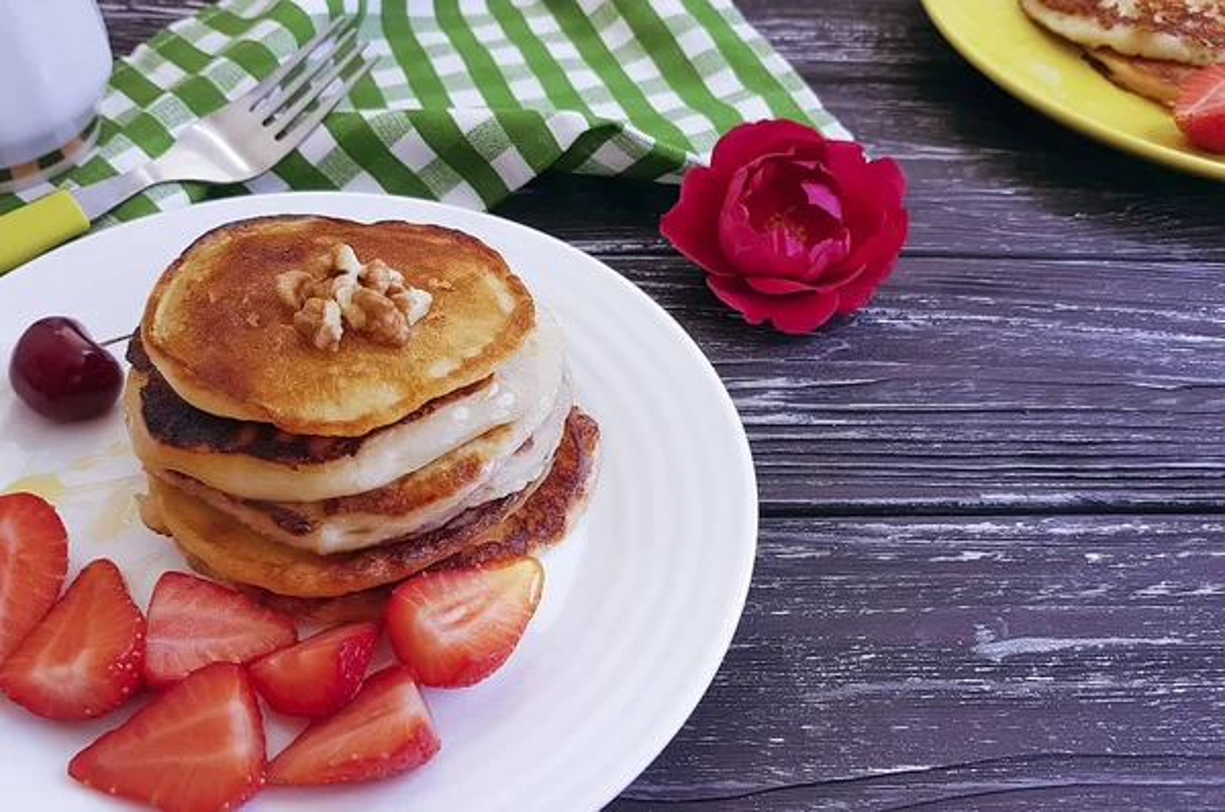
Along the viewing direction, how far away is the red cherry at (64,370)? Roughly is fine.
About 422 millimetres.
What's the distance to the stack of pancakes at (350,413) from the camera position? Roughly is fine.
377 millimetres, roughly.
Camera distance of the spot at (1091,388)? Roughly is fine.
Around 493 millimetres.
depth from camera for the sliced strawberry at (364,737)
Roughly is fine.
Roughly 357 millimetres from the viewpoint.
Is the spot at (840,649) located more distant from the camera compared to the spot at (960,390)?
No.
